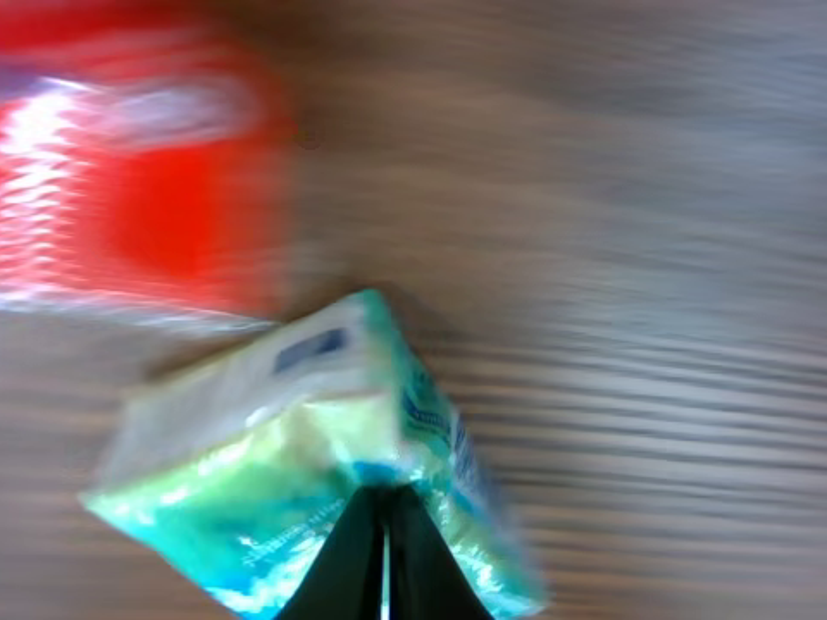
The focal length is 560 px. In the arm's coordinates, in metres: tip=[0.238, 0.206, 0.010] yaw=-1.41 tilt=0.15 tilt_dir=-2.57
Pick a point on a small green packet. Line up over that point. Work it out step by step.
Small green packet: at (312, 415)
Spot straight below the gripper: (379, 425)
Gap right in the image ≈ -0.011 m
Gap up in the image ≈ 0.019 m
Image right, in the arm's axes = (cos(yaw), sin(yaw)) = (cos(-1.41), sin(-1.41)) = (0.160, -0.987)
Image up, in the arm's axes = (-sin(yaw), cos(yaw)) = (0.987, 0.160)
Move = gap right × image right + gap up × image up = -0.011 × (0.160, -0.987) + 0.019 × (0.987, 0.160) = (0.017, 0.014) m
Target = tip + move = (0.238, 0.206) + (0.017, 0.014) = (0.255, 0.220) m
Distance to move = √(0.017² + 0.014²) = 0.022 m
Lined up already (within 0.02 m)? 0.022 ≥ 0.02, so no
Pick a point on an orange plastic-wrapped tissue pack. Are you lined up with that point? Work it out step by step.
Orange plastic-wrapped tissue pack: at (64, 128)
Spot straight below the gripper: (379, 425)
Gap right in the image ≈ -0.043 m
Gap up in the image ≈ 0.061 m
Image right, in the arm's axes = (cos(yaw), sin(yaw)) = (cos(-1.41), sin(-1.41)) = (0.160, -0.987)
Image up, in the arm's axes = (-sin(yaw), cos(yaw)) = (0.987, 0.160)
Move = gap right × image right + gap up × image up = -0.043 × (0.160, -0.987) + 0.061 × (0.987, 0.160) = (0.053, 0.052) m
Target = tip + move = (0.238, 0.206) + (0.053, 0.052) = (0.291, 0.258) m
Distance to move = √(0.053² + 0.052²) = 0.074 m
Lined up (within 0.02 m)? 0.074 ≥ 0.02, so no
